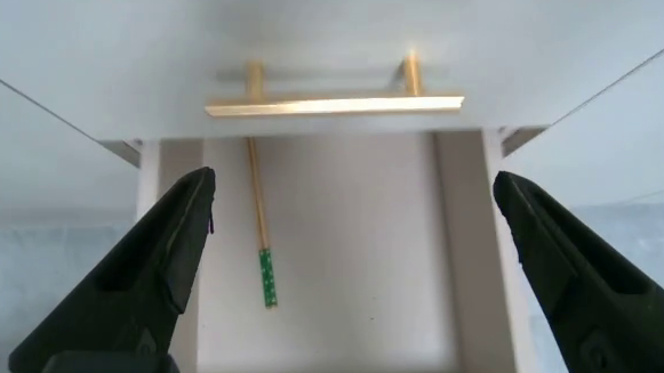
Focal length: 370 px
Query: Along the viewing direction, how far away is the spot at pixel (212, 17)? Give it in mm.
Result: 184 mm
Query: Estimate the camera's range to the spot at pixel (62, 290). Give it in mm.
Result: 804 mm
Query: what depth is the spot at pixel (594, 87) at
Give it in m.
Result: 0.295 m
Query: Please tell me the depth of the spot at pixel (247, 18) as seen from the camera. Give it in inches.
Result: 7.4 in
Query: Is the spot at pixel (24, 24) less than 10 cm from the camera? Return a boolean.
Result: false
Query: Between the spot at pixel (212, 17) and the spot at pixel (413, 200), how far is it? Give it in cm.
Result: 37.6 cm
